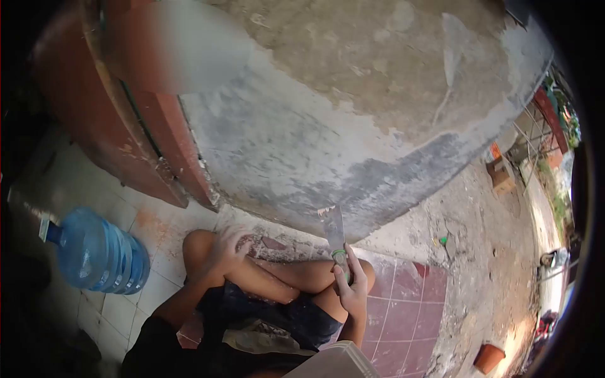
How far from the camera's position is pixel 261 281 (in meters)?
0.557

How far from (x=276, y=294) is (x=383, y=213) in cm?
42.2

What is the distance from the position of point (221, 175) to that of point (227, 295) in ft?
1.205

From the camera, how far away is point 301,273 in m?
0.593

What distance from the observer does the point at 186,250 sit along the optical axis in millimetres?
494

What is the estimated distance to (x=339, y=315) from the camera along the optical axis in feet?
1.585

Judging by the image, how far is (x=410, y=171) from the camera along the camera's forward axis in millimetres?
307

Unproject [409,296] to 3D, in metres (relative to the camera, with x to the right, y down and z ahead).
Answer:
(0.546, 0.490, 0.674)

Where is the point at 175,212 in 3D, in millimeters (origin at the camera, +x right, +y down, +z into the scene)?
(-508, 95, 731)

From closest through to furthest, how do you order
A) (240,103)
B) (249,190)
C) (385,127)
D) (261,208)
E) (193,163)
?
1. (385,127)
2. (240,103)
3. (193,163)
4. (249,190)
5. (261,208)

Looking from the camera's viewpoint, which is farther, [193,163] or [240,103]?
[193,163]

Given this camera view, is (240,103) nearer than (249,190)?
Yes

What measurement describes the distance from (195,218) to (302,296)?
1.707 ft

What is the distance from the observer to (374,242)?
2.692 ft

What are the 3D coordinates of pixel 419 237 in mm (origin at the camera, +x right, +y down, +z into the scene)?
(685, 248, 851)

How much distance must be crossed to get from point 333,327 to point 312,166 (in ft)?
1.575

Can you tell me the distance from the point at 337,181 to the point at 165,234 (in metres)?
0.705

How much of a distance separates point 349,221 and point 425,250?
25.29 inches

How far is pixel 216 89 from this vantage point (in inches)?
11.41

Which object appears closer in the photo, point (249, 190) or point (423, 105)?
point (423, 105)

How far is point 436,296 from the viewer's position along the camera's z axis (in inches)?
26.33

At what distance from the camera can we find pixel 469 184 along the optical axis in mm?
1097

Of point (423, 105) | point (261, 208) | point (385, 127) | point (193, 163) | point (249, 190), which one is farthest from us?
point (261, 208)
